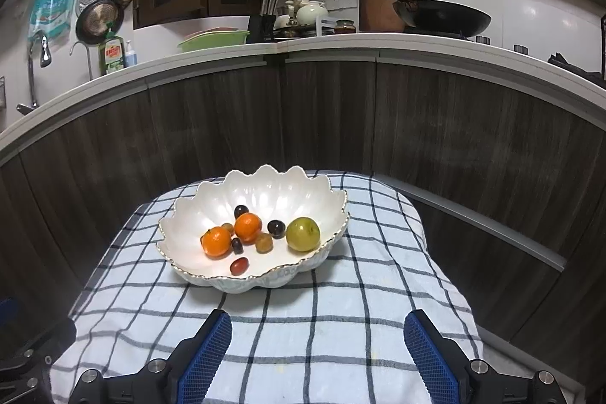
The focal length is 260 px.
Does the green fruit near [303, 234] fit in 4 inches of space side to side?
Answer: Yes
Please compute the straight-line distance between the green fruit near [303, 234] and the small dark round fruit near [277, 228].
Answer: 2.4 inches
